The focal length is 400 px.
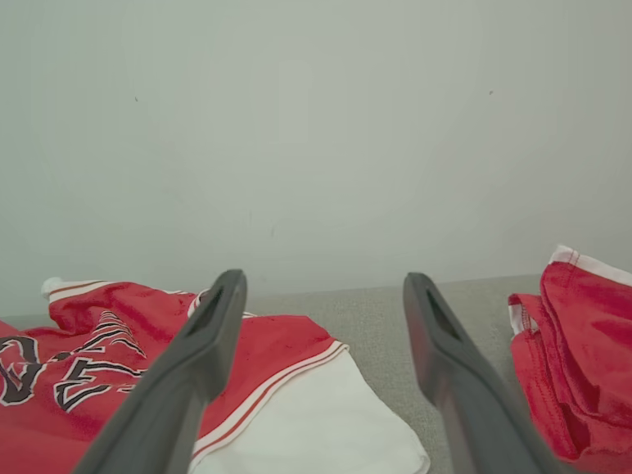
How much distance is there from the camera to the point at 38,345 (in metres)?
0.360

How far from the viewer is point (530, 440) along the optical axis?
0.065 m

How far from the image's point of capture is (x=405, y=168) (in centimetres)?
66.6

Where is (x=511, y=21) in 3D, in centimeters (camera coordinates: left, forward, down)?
(-28.4, 59.2, -31.5)

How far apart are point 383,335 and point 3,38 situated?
0.739 m

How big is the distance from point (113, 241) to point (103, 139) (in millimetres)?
178

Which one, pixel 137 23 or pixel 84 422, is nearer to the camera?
pixel 84 422

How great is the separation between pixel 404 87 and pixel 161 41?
375 mm

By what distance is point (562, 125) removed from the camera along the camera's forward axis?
62.8 cm

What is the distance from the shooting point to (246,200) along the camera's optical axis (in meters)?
0.700

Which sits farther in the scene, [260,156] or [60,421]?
[260,156]

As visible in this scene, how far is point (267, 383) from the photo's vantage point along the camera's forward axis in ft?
0.941

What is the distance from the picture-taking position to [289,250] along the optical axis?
2.371 feet

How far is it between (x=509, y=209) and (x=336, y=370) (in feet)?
1.680

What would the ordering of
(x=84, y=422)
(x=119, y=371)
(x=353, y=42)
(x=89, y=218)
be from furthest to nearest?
(x=89, y=218) → (x=353, y=42) → (x=119, y=371) → (x=84, y=422)

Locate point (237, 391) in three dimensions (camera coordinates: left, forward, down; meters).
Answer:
(0.057, 0.285, 0.110)

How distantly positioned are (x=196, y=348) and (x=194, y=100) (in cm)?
64.4

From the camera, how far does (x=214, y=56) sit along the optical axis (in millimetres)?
636

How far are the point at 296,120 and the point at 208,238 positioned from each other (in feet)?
0.843

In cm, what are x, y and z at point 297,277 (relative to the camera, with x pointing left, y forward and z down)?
(3.6, 73.9, 7.5)

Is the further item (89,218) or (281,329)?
(89,218)

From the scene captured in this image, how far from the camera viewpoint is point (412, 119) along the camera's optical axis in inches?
25.26

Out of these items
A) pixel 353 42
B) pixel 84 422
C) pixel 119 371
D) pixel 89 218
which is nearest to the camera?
pixel 84 422
